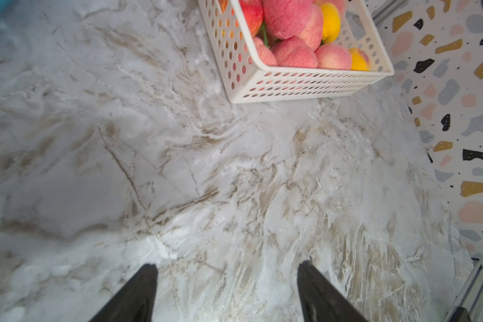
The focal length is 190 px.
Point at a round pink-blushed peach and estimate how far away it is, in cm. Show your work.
Pixel: (287, 3)
Edge pixels: (264, 13), (310, 9)
Apparent size = sqrt((310 - 264)**2 + (13 - 9)**2) = 46 px
Actual size ~ 5.6 cm
Distance = focal length * actual size / apparent size = 190 * 5.6 / 46 = 23.1 cm
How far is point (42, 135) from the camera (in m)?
0.168
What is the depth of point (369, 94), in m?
0.475
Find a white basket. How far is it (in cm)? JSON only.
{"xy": [254, 82], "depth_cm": 22.3}
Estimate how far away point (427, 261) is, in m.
0.405
